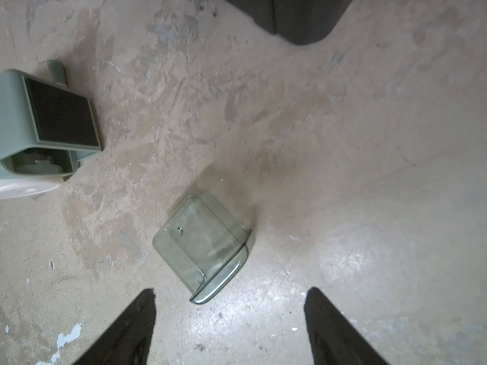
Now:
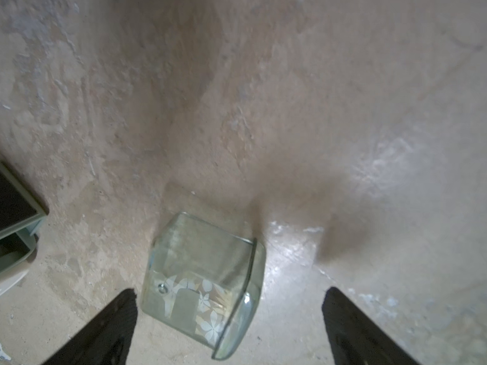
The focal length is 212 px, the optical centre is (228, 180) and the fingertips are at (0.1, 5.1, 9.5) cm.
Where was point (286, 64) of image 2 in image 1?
[312, 127]
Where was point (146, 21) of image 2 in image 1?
[241, 68]
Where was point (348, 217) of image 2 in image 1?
[318, 238]
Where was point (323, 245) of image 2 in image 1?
[296, 252]
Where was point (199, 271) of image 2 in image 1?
[201, 239]
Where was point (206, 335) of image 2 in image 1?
[191, 281]
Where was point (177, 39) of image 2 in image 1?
[255, 85]
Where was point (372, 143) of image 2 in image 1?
[346, 194]
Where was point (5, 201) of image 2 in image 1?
[83, 127]
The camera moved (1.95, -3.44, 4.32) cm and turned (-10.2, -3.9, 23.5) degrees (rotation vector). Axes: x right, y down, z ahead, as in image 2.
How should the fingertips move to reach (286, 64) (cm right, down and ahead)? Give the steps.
Same point in image 1: (312, 127)
Lens distortion: small
Corrected for the turn = (312, 127) rotated by (10.2, 3.9, -23.5) degrees = (297, 47)
Parallax in y = 47 - 64 = -17 px
Pixels from centre = 47 - 180 = -133 px
Depth = (focal length * move down - pixels from centre * move ahead) / parallax = (212 * (-3.44) - (-133) * 4.32) / (-17) = (-729.28 - (-574.56)) / (-17) = -154.72 / (-17) = 9.1 cm
Right of the camera ~ 2.5 cm
Down from the camera ~ -4.6 cm
Offset = (right, down, depth) - fingertips = (2.5, -4.6, 9.1) - (0.1, 5.1, 9.5) = (2.4, -9.7, -0.4) cm
Between the fingers? no
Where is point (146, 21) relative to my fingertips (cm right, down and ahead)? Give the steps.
Same point in image 1: (241, 68)
Lens distortion: small, but non-square pixels can throw off triangulation
Estimated depth ~ 9.4 cm
Right of the camera ~ -3.6 cm
Down from the camera ~ -6.6 cm
Offset = (right, down, depth) - fingertips = (-3.6, -6.6, 9.4) - (0.1, 5.1, 9.5) = (-3.7, -11.7, -0.1) cm
Between the fingers? no
